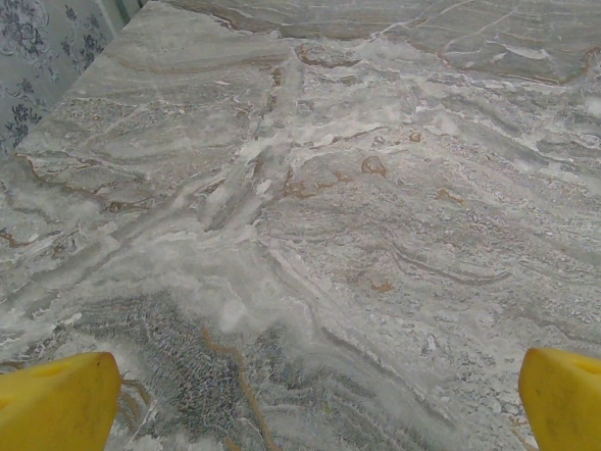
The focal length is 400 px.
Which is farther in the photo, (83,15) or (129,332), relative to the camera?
(83,15)

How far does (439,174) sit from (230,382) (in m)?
0.14

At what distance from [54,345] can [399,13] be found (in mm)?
333

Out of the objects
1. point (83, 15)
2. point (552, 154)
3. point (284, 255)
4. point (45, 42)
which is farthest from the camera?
point (83, 15)

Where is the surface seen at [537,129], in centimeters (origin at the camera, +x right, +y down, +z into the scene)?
(13.6, -5.5, 22.4)

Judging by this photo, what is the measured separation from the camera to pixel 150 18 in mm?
374

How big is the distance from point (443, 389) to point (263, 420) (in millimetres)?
67

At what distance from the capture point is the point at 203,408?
15.1 cm

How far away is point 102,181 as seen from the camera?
0.781ft

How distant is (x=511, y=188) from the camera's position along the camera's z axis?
19.9 centimetres

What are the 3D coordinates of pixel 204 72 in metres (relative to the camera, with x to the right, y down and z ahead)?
(-0.072, -0.115, 0.302)

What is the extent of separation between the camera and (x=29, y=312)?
18.7 centimetres

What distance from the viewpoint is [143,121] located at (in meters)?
0.27

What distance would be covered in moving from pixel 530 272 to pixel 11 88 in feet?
1.26

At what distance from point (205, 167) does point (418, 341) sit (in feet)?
0.50

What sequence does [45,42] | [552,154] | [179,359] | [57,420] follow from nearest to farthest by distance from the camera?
[57,420] < [179,359] < [552,154] < [45,42]

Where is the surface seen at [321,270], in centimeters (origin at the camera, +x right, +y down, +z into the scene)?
(1.0, 2.1, 18.2)

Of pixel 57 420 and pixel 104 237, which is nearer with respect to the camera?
pixel 57 420

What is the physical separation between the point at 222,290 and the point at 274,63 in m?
0.19

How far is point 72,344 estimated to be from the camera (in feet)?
0.57

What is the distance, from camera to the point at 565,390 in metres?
0.08

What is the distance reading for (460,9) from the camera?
321 mm

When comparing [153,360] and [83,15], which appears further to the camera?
[83,15]
